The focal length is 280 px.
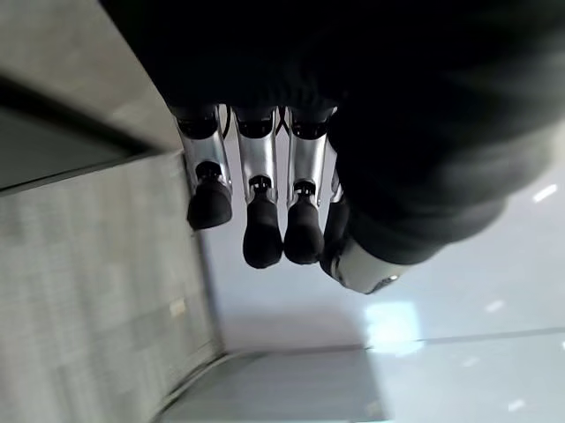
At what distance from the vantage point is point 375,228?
0.091m

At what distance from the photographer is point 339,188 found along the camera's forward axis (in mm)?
126

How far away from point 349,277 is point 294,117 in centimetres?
7.4

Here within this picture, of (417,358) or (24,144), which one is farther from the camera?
(417,358)

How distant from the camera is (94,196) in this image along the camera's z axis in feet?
2.883

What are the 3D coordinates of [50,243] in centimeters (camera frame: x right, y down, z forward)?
(-62.1, 3.4, 73.1)

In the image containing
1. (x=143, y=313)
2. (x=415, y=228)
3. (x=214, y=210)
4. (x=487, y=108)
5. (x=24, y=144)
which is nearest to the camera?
(x=487, y=108)

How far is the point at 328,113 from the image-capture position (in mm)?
114

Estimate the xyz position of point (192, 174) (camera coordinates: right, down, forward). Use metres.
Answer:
(-0.044, -0.027, 0.130)

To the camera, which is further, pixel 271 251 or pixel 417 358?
pixel 417 358

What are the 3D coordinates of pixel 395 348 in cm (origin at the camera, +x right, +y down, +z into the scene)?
(50.0, 54.6, 127.3)

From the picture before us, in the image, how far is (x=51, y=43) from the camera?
0.500 ft

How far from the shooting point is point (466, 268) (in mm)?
1225

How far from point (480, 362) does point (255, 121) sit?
1.527 m

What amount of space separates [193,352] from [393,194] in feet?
4.477

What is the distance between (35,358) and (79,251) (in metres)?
0.286

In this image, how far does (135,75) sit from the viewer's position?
0.198 meters

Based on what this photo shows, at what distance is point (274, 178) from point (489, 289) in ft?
4.662

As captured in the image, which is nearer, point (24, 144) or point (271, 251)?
point (271, 251)

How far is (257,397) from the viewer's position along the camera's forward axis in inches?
37.88

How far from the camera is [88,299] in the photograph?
0.810 m

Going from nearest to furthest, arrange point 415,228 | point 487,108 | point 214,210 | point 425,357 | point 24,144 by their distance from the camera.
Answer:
point 487,108 → point 415,228 → point 214,210 → point 24,144 → point 425,357

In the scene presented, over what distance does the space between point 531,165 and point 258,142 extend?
100 mm
